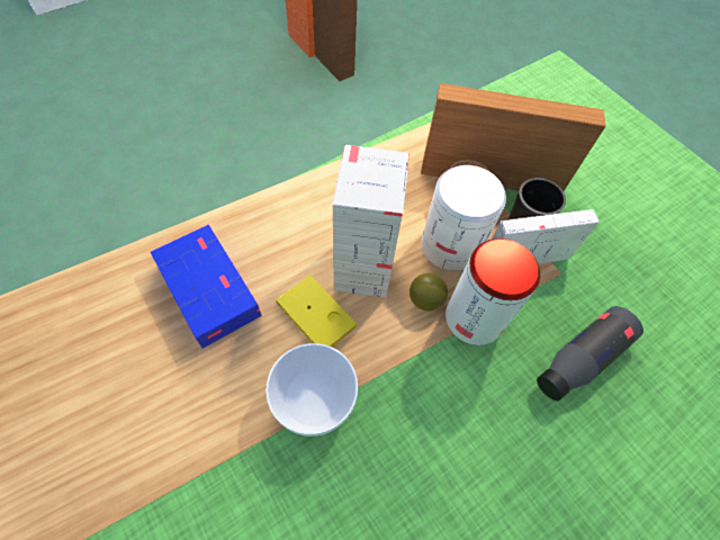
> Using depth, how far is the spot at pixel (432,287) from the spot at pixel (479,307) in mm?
73 mm.
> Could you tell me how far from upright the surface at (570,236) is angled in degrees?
0 deg.
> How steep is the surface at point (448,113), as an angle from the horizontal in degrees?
90 deg.
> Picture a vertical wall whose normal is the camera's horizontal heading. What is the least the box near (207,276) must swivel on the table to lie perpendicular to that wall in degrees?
38 deg.
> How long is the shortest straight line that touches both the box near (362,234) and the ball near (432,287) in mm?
25 mm.
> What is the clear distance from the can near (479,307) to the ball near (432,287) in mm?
4 mm.
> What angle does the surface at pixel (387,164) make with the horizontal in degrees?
0 deg.
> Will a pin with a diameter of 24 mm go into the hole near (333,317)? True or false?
False.
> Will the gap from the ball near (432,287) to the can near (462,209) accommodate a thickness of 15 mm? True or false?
True.
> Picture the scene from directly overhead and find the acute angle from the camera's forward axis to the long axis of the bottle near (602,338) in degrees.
49 deg.
